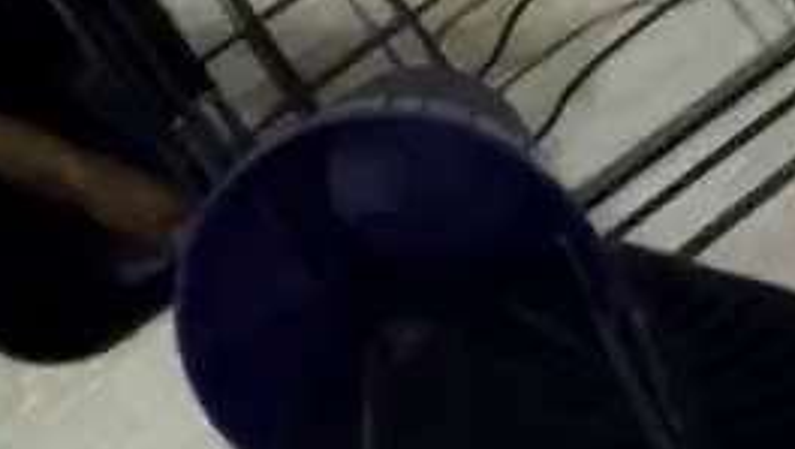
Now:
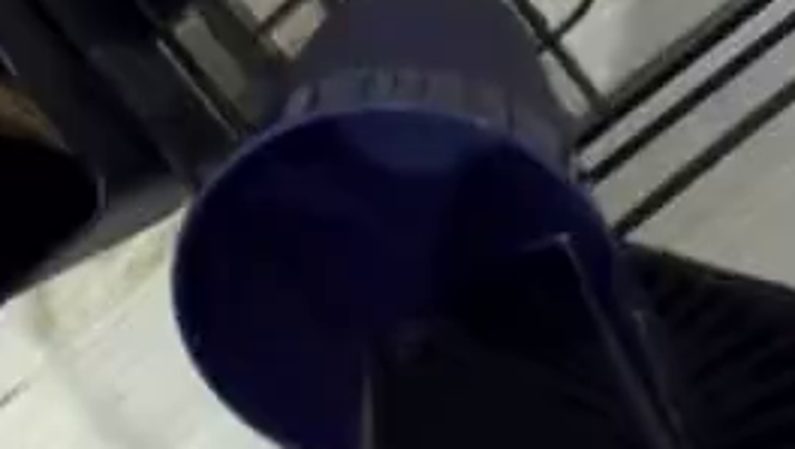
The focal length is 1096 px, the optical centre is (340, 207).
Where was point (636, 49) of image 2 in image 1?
[574, 173]
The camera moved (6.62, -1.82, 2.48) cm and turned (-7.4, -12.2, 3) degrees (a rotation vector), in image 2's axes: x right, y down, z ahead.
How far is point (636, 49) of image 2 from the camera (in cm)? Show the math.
In image 1: (574, 173)
Lens distortion: small
Corrected for the turn = (574, 173) rotated by (7.4, 12.2, -3) degrees = (833, 2)
Parallax in x = 833 - 636 = 197 px
Pixels from centre = 833 - 340 = 493 px
Depth = (focal length * move right - pixels from centre * move ahead) / parallax = (1096 * 6.62 - 493 * 2.48) / 197 = (7255.52 - 1222.64) / 197 = 6032.88 / 197 = 30.6 cm
